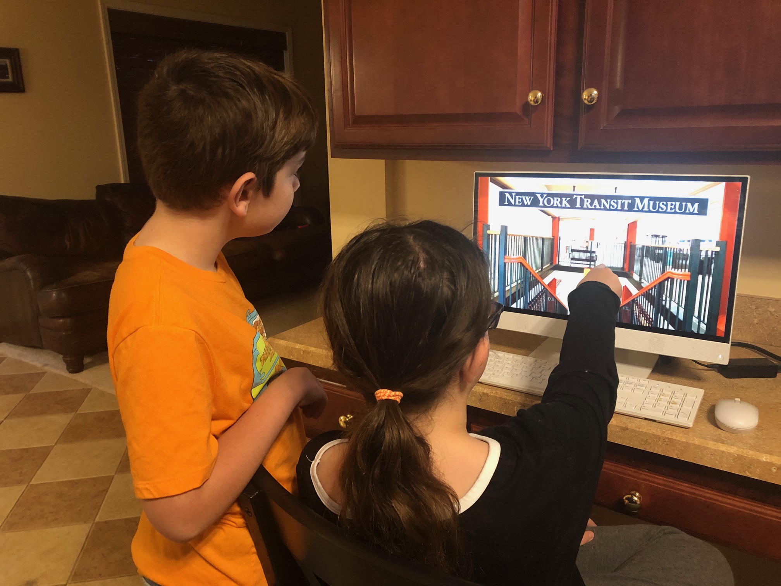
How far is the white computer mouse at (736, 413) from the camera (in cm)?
97.7
